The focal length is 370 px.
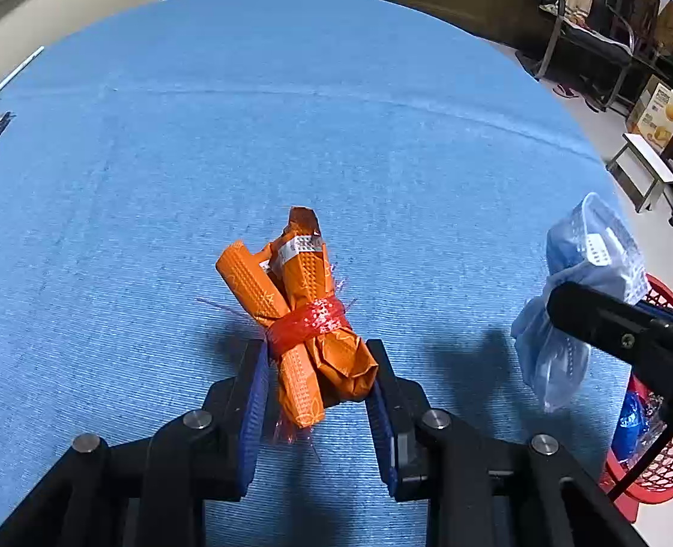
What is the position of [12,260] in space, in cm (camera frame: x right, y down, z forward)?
(-23.3, -0.6, 19.1)

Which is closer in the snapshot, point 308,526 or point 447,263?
point 308,526

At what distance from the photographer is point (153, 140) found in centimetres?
26.4

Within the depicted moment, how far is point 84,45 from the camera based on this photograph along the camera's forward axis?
15.41 inches

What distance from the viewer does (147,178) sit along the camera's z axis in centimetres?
24.1

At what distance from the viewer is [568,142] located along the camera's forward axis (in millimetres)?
327

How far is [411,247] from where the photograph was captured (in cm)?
22.7

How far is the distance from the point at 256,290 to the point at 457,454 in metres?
0.09

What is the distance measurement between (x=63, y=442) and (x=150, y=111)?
0.28 m

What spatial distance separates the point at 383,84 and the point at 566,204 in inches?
8.24

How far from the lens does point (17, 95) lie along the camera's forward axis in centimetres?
31.6

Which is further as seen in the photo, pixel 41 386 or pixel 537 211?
pixel 537 211

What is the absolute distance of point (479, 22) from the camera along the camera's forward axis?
6.633 ft

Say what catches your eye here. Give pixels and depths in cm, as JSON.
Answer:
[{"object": "blue round table", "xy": [282, 114], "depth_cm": 29.1}]

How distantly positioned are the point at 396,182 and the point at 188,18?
1.463 ft

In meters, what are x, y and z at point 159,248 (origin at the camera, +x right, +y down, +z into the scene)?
(-0.109, -0.015, 0.210)

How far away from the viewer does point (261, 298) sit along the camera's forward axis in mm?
124

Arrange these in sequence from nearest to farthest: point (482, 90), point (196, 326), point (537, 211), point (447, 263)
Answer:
point (196, 326) < point (447, 263) < point (537, 211) < point (482, 90)
